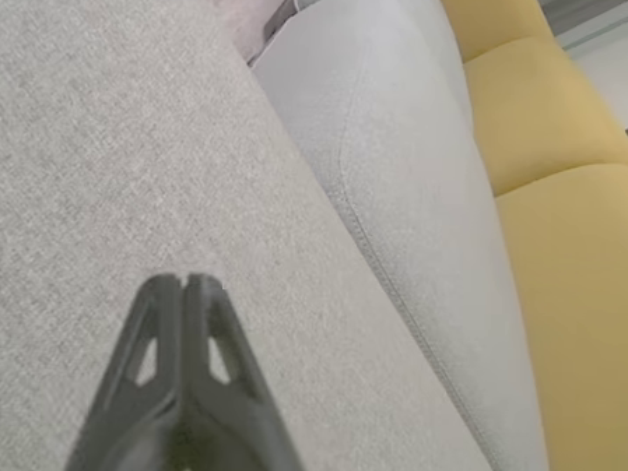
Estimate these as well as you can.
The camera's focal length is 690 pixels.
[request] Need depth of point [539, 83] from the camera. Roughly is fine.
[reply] 7 feet
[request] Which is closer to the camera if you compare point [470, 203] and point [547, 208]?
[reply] point [470, 203]
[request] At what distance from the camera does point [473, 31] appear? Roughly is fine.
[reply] 9 feet
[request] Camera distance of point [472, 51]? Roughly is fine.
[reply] 9 feet
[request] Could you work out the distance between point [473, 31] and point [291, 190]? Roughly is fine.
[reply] 9 feet
